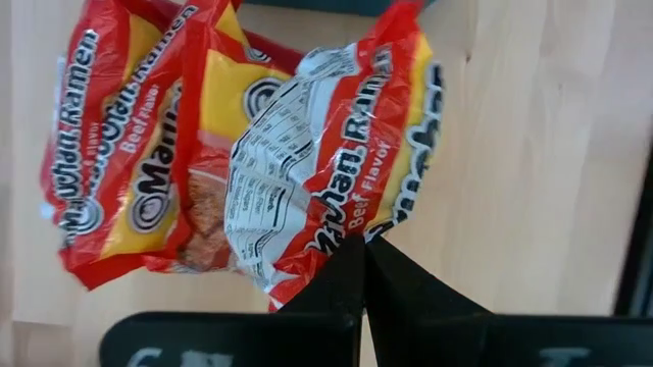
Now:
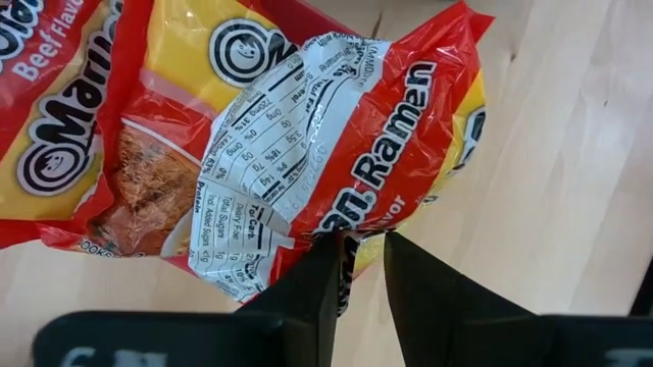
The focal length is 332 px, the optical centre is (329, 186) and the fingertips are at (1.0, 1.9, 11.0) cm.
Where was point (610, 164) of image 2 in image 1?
[575, 140]
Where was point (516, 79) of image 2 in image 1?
[474, 78]
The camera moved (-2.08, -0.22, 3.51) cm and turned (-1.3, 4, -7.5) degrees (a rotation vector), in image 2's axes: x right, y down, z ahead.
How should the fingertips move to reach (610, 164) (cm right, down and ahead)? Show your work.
Same point in image 1: (575, 140)
Lens distortion: small
Without the rotation = (575, 140) rotated by (1.3, -4, 7.5) degrees = (545, 164)
Disparity in x = 545 - 610 = -65 px
Pixels from centre = 545 - 329 = 216 px
Depth = (focal length * move right - pixels from centre * move ahead) / disparity = (332 * (-2.08) - 216 * 3.51) / (-65) = (-690.56 - 758.16) / (-65) = -1448.72 / (-65) = 22.3 cm
Right of the camera: about 19.2 cm
Down from the camera: about -1.5 cm
From the fingertips = (right, down, depth) - fingertips = (19.2, -1.5, 22.3) - (1.0, 1.9, 11.0) = (18.2, -3.4, 11.3) cm
Would the fingertips close on that exact spot? no
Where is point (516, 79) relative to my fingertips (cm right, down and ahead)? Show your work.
Same point in image 1: (474, 78)
Lens distortion: small
Without the rotation = (474, 78) rotated by (1.3, -4, 7.5) degrees = (461, 91)
Disparity in x = 461 - 516 = -55 px
Pixels from centre = 461 - 329 = 132 px
Depth = (focal length * move right - pixels from centre * move ahead) / disparity = (332 * (-2.08) - 132 * 3.51) / (-55) = (-690.56 - 463.32) / (-55) = -1153.88 / (-55) = 21.0 cm
Right of the camera: about 12.0 cm
Down from the camera: about -6.9 cm
From the fingertips = (right, down, depth) - fingertips = (12.0, -6.9, 21.0) - (1.0, 1.9, 11.0) = (11.0, -8.8, 10.0) cm
Would the fingertips close on that exact spot? no
